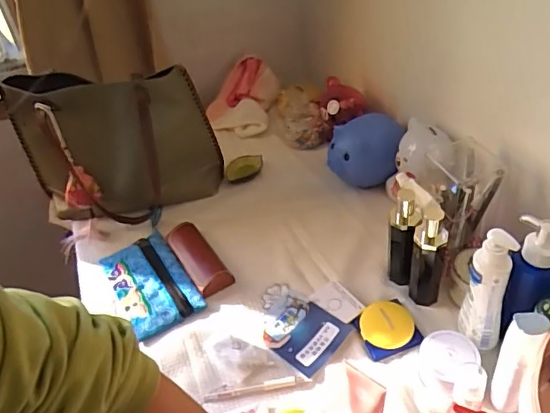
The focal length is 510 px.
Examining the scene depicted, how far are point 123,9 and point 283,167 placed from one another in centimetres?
44.9

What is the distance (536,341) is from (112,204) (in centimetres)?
76.5

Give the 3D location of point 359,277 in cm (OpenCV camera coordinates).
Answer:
(14.1, 11.9, 85.6)

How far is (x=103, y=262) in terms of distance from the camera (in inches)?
36.17

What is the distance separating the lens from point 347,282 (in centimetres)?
85.7

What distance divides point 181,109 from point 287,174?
0.272 meters

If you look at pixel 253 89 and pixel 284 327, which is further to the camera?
pixel 253 89

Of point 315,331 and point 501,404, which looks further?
point 315,331

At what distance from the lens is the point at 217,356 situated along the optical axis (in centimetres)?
75.8

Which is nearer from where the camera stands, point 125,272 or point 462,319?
point 462,319

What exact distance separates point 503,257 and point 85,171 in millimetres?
717

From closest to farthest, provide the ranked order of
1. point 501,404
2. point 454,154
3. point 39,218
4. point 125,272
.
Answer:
point 501,404 → point 454,154 → point 125,272 → point 39,218

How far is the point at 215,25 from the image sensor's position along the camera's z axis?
1381mm

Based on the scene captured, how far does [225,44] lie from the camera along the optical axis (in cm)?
144.2

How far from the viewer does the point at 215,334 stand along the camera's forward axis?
31.07 inches

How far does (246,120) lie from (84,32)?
0.376 metres

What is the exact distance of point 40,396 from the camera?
327 millimetres

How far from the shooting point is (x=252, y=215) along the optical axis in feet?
3.246

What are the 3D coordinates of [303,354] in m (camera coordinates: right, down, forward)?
(0.041, 0.211, 0.747)

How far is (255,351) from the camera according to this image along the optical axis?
0.754 meters

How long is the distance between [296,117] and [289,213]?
0.796 ft

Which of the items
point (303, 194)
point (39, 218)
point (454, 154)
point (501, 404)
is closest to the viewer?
point (501, 404)

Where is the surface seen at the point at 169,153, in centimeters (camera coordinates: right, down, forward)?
(-20.5, -10.4, 101.4)
